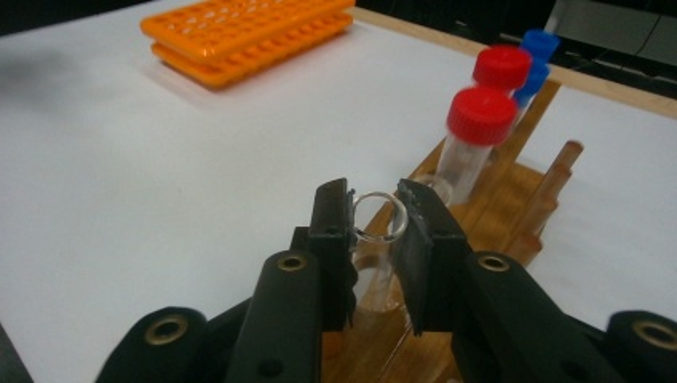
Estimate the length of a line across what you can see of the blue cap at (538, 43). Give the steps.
Physical span ≈ 1.6 cm
Opposite edges: (524, 36), (554, 51)
Span in the image = √((554 − 524)² + (51 − 36)²) = 34 px
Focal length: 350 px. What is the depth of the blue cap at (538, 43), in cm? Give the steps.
Depth = focal length × physical span ÷ span in the image = 350 × 1.6 ÷ 34 = 16.5 cm
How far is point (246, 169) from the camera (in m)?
0.282
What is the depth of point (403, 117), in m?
0.339
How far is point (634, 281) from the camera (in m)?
0.216
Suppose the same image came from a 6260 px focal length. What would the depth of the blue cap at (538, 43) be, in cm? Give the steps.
Depth = focal length × physical span ÷ span in the image = 6260 × 1.6 ÷ 34 = 294.6 cm
